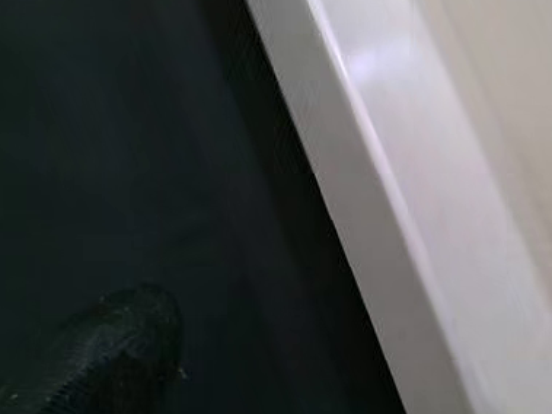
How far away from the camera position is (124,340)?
0.080 meters

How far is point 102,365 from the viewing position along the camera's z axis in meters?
0.074

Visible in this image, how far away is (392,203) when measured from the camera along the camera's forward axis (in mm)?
108

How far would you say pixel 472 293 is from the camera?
11.9 cm

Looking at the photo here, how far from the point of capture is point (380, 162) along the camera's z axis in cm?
11.4

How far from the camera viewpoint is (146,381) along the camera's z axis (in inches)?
3.14

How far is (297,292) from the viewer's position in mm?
160

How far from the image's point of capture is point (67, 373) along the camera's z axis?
7.1cm
